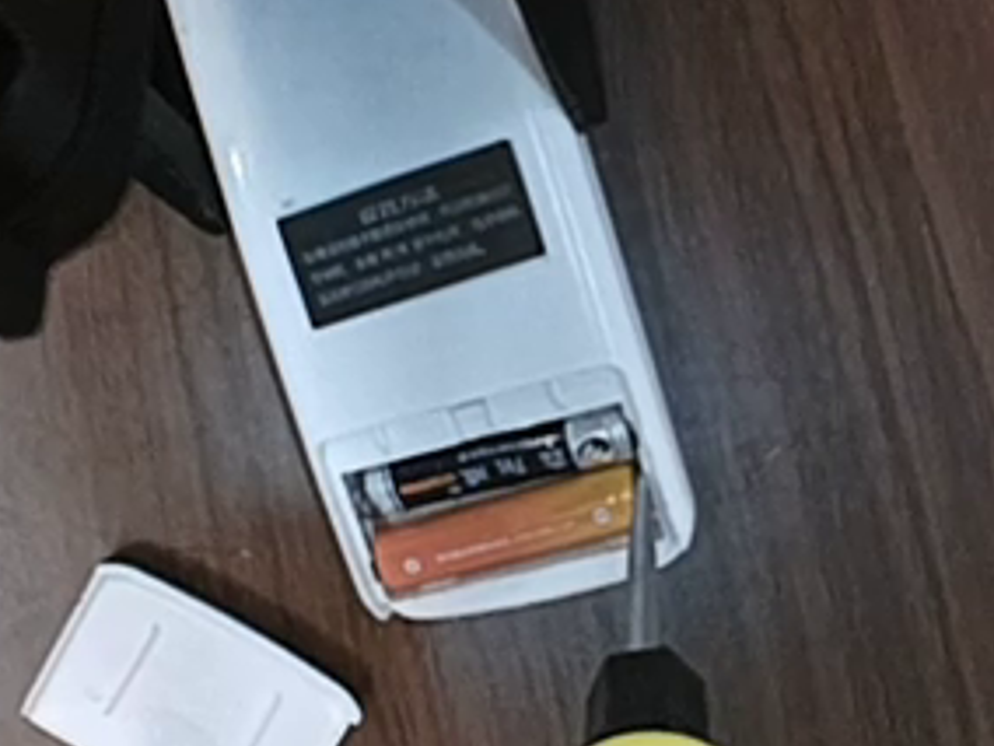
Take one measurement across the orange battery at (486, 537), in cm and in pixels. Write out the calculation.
Actual size ≈ 4.1 cm
Endpoints: (376, 565), (634, 500)
Size in the image = √((634 − 376)² + (565 − 500)²) = 266 px
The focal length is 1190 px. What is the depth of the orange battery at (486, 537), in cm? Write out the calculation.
Depth = focal length × actual size ÷ size in the image = 1190 × 4.1 ÷ 266 = 18.3 cm
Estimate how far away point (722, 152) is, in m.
0.207
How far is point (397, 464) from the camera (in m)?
0.173
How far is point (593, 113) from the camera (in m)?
0.161
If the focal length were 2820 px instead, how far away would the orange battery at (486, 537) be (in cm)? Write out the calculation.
Depth = focal length × actual size ÷ size in the image = 2820 × 4.1 ÷ 266 = 43.5 cm
